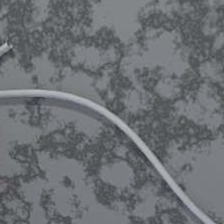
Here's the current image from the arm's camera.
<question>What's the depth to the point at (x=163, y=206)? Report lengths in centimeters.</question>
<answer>23.7 cm.</answer>
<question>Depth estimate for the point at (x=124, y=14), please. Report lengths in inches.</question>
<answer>8.4 in.</answer>
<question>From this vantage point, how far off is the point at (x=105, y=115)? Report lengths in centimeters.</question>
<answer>23.0 cm.</answer>
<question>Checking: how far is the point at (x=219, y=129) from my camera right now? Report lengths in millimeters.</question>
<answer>211 mm.</answer>
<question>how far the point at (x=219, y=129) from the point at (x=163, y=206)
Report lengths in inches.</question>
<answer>2.9 in.</answer>
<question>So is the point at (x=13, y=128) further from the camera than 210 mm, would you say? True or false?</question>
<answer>True.</answer>
